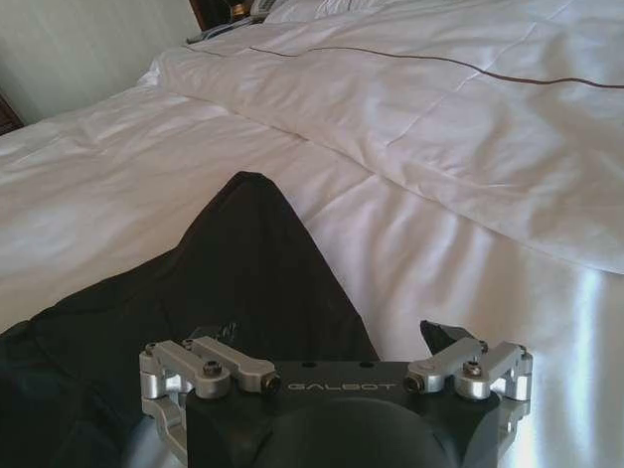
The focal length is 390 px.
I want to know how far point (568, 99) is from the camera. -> 40.1 centimeters from the camera.
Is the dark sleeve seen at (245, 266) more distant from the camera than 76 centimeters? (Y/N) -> N
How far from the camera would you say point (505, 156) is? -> 37.8 centimeters from the camera.
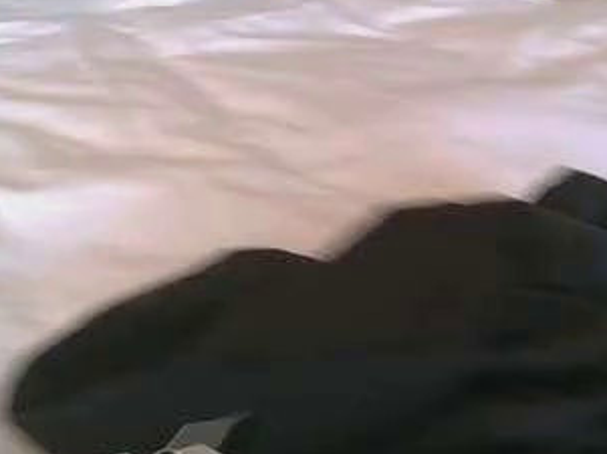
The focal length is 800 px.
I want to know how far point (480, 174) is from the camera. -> 57.7 centimeters from the camera.
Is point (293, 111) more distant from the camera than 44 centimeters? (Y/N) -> Y
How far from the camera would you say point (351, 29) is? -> 102.8 centimeters from the camera.
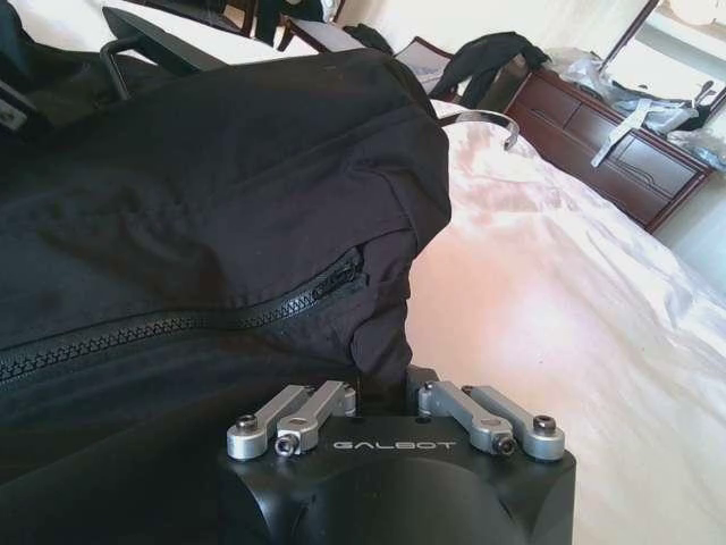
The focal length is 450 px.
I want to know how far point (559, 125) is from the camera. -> 268.3 centimeters from the camera.
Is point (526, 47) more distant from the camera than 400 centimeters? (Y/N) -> N
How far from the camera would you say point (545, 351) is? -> 37.9 centimeters from the camera.
